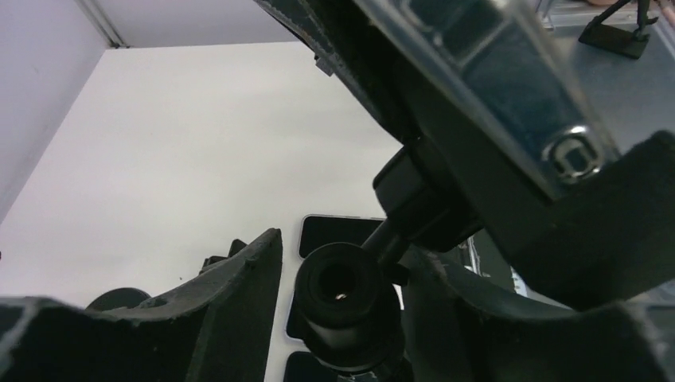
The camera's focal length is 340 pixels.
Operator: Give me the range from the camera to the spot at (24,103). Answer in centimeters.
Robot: 64.1
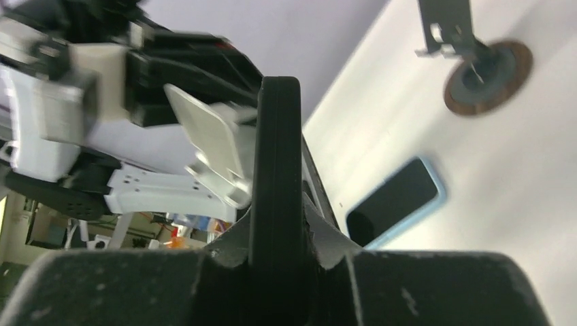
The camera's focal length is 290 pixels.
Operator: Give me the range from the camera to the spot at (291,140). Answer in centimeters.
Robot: 8.1
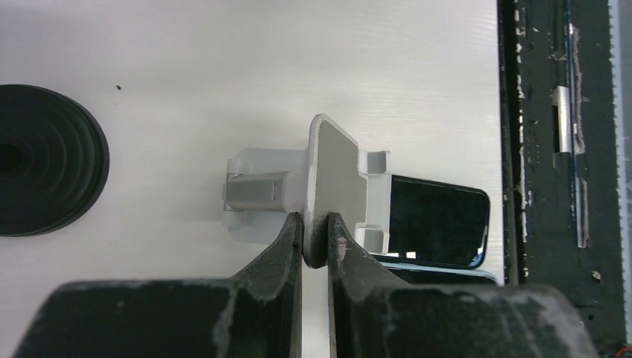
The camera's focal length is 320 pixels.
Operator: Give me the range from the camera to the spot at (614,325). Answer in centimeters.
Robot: 32.4
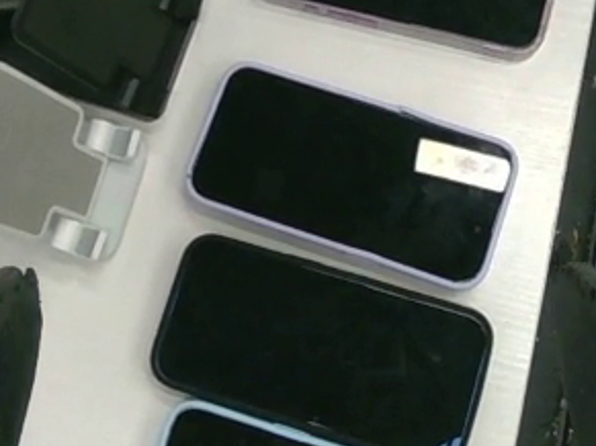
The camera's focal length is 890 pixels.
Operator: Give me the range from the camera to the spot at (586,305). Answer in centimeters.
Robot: 12.9
